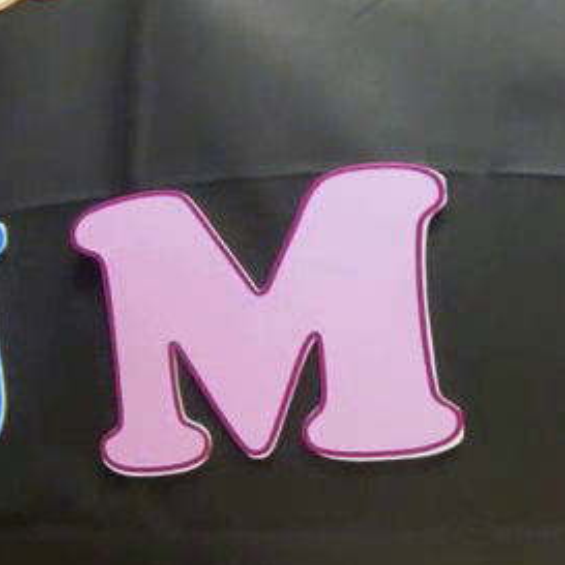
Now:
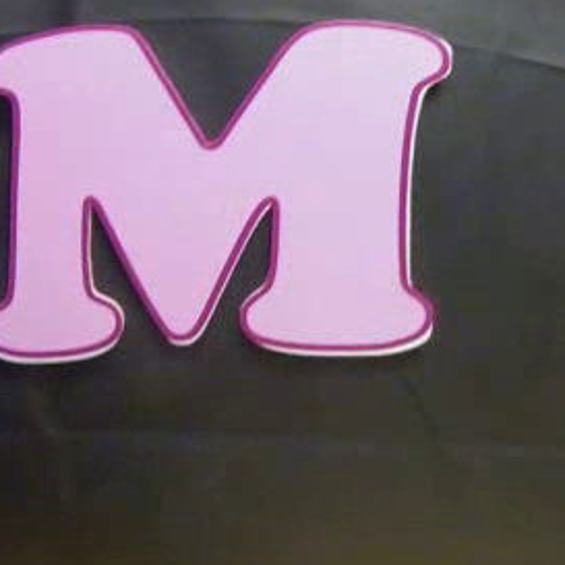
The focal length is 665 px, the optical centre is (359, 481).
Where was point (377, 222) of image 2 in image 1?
[405, 344]
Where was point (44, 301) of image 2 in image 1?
[147, 426]
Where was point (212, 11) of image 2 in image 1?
[243, 169]
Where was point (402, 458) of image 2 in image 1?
[457, 542]
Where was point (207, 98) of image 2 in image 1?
[252, 250]
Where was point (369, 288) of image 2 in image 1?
[405, 401]
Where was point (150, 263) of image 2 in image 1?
[225, 393]
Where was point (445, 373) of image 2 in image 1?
[486, 465]
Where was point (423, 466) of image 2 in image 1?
[476, 548]
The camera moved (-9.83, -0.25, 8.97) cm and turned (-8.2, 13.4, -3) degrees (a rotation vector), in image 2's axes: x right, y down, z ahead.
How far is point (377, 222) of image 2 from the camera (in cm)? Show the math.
In image 1: (405, 344)
Lens distortion: too large to triangulate
Estimated depth ~ 47.8 cm
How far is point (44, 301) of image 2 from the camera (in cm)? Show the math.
In image 1: (147, 426)
Lens distortion: too large to triangulate
Estimated depth ~ 46.2 cm
